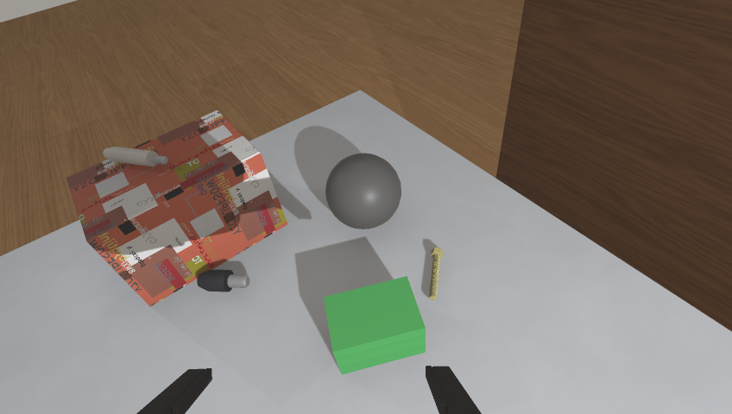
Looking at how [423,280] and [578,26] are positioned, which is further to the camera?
[578,26]

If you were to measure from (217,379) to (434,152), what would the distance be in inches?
9.85

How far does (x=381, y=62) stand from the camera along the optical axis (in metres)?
2.117

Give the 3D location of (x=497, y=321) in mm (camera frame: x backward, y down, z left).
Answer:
(-247, 71, -81)

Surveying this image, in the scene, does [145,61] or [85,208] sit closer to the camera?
[85,208]

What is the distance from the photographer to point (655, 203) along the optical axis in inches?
21.16

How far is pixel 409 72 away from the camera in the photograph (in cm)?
201.3

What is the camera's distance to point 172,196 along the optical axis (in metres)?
0.249

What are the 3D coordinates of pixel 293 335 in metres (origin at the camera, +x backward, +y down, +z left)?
(-0.256, 0.082, 0.047)

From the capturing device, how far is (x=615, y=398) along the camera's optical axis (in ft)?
0.689

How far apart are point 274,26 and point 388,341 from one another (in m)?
2.800

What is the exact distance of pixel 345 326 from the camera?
22.2 cm

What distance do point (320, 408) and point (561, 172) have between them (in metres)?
0.568

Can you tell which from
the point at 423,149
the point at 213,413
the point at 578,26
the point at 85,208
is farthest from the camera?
the point at 578,26

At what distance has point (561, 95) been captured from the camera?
0.577m

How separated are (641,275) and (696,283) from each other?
40.1 centimetres

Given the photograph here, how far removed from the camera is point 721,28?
0.393 meters
